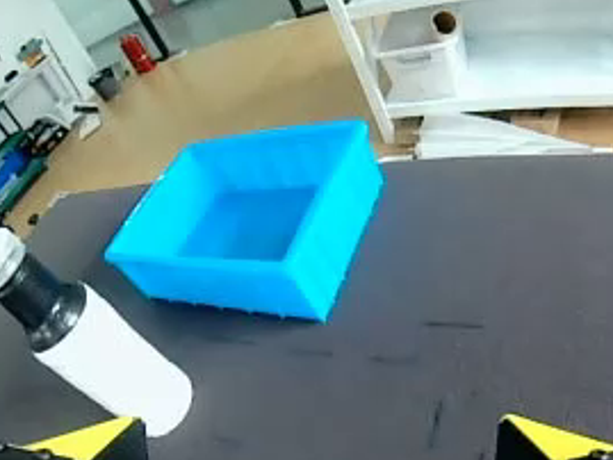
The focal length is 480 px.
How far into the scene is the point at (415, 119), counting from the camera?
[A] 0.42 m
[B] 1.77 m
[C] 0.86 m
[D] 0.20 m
B
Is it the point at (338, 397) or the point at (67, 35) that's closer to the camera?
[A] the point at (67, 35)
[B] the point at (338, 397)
B
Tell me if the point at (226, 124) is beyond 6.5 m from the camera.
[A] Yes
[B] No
B
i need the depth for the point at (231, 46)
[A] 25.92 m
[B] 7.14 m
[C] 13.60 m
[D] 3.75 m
D
